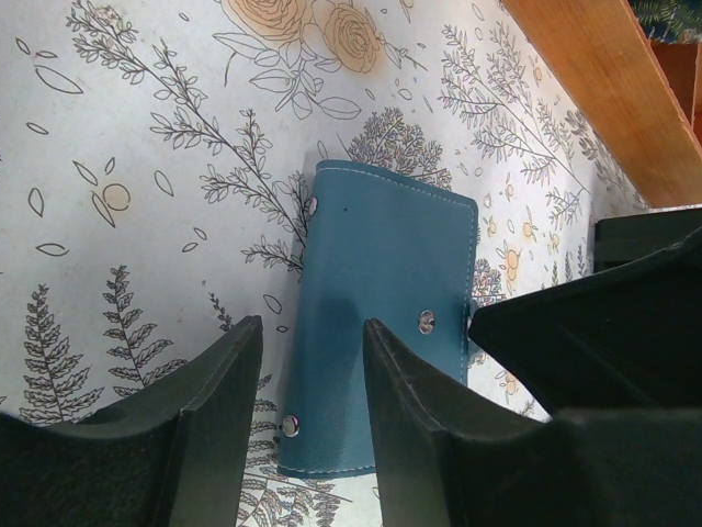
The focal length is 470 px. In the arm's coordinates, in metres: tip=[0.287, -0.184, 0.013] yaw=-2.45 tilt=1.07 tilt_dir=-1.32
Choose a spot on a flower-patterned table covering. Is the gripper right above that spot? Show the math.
Flower-patterned table covering: at (92, 139)
Spot straight below the gripper: (301, 326)
Offset right in the image ≈ -0.063 m
Offset up in the image ≈ 0.051 m
Image right, in the arm's axes = (cos(yaw), sin(yaw)) = (cos(-2.45), sin(-2.45)) = (-0.770, -0.638)
Image up, in the arm's axes = (-sin(yaw), cos(yaw)) = (0.638, -0.770)
Move = offset right * image right + offset up * image up = -0.063 * (-0.770, -0.638) + 0.051 * (0.638, -0.770) = (0.081, 0.001) m
Target = tip + move = (0.287, -0.184) + (0.081, 0.001) = (0.368, -0.183) m
Length of the move = sqrt(0.081^2 + 0.001^2) = 0.081 m
Lined up (within 0.02 m)? 0.081 >= 0.02, so no
